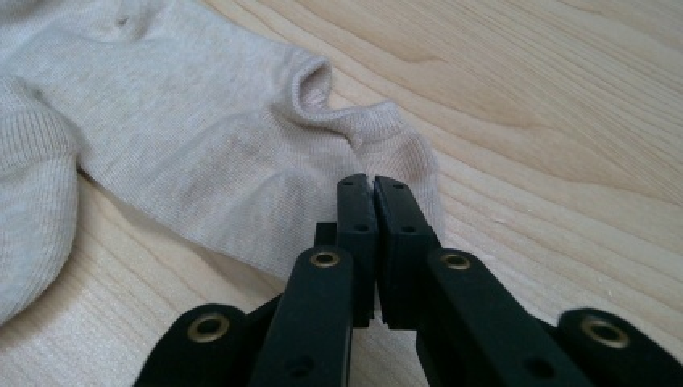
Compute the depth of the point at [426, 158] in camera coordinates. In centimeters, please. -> Its depth is about 11.3 cm.
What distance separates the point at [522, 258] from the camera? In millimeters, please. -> Somewhere near 117 mm.
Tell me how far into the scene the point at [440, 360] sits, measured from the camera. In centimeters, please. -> Somewhere near 6.7 cm.
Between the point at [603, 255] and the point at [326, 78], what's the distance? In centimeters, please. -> Looks like 11.7 cm.
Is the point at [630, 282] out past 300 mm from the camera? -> No.
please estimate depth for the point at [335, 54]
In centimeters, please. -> Approximately 14.5 cm.
